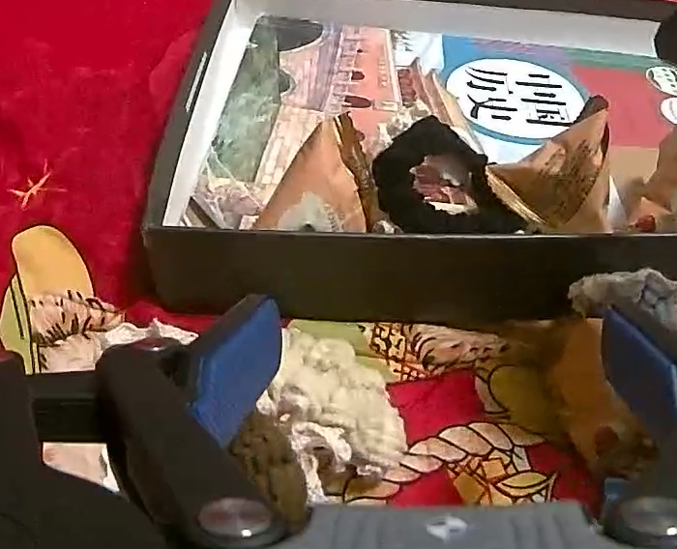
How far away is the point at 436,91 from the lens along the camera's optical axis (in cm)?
35.3

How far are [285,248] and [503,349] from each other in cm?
8.5

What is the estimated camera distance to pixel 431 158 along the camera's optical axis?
0.27 m

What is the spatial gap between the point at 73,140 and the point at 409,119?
0.16 meters

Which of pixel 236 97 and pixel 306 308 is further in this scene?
pixel 236 97

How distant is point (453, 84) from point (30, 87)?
0.703 ft

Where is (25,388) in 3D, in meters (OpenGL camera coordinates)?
(-0.043, -0.017, -0.093)

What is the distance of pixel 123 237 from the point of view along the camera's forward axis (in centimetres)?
26.7

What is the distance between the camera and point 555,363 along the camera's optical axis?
23.0 cm

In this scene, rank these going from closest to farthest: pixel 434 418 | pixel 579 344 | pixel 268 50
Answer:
pixel 579 344, pixel 434 418, pixel 268 50

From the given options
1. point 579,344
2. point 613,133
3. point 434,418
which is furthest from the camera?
point 613,133

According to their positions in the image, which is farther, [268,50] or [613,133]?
[268,50]

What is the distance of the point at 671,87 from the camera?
36.7cm

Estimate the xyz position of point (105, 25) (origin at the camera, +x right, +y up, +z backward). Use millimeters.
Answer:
(-134, 132, -371)

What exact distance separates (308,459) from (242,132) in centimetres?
17.4

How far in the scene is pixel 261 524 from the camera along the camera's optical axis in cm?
6.7

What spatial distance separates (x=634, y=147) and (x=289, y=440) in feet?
0.77

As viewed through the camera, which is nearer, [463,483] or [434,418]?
[463,483]

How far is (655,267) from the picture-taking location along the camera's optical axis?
0.778 ft

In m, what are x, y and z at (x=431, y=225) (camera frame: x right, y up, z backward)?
(0.034, 0.018, -0.261)

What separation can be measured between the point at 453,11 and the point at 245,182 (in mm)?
180

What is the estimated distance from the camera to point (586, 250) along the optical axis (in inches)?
9.09

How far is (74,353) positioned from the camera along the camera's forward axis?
230 mm
